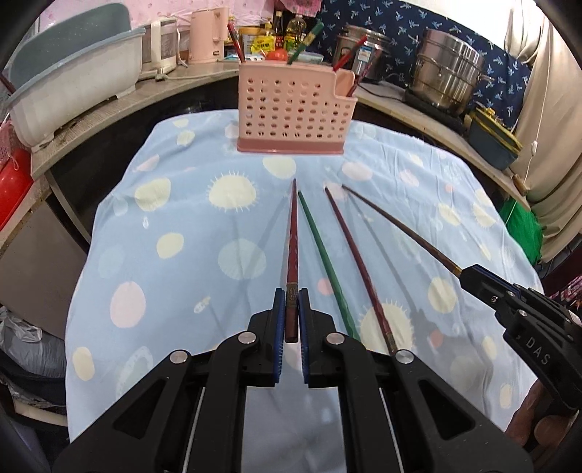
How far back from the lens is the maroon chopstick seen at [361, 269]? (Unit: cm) Around 22.6 cm.
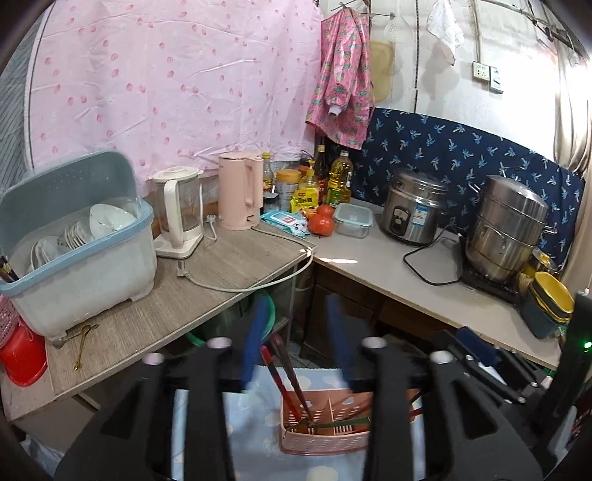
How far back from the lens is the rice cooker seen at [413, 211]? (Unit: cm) Around 74.1 cm.
